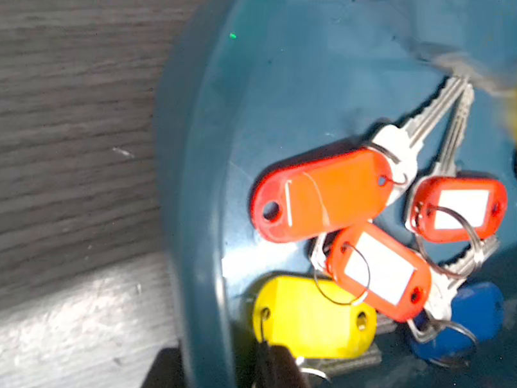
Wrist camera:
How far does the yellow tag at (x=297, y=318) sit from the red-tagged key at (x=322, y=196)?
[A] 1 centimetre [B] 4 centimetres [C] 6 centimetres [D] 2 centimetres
B
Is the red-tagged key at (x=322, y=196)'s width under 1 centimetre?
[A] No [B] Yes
A
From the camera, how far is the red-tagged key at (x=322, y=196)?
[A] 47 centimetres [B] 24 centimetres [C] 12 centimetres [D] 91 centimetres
C
